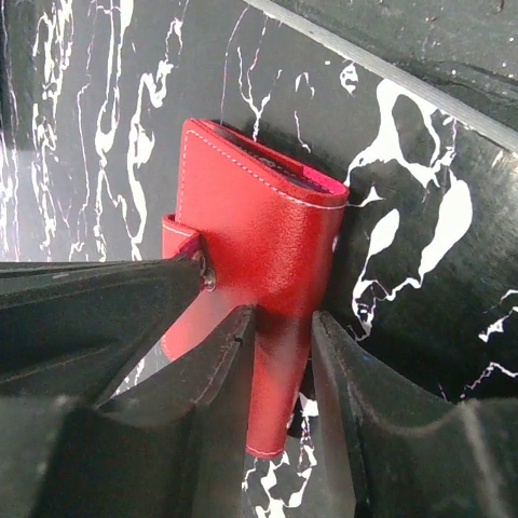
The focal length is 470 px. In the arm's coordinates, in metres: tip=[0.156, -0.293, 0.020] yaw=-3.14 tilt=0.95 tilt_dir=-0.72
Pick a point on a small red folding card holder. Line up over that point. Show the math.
Small red folding card holder: pixel (258, 218)
Where the gripper would land: (281, 318)
Offset right in the image ~ -0.004 m
Offset up in the image ~ 0.033 m
Image right, in the arm's axes = (cos(yaw), sin(yaw)) = (cos(-3.14), sin(-3.14)) = (-1.000, -0.002)
Image up, in the arm's axes = (-sin(yaw), cos(yaw)) = (0.002, -1.000)
Move = offset right * image right + offset up * image up = -0.004 * (-1.000, -0.002) + 0.033 * (0.002, -1.000) = (0.004, -0.033) m
Target = tip + move = (0.156, -0.293) + (0.004, -0.033) = (0.160, -0.326) m
Length of the move = sqrt(0.004**2 + (-0.033)**2) = 0.033 m
Lined up to begin with (within 0.02 m)? 0.033 >= 0.02, so no
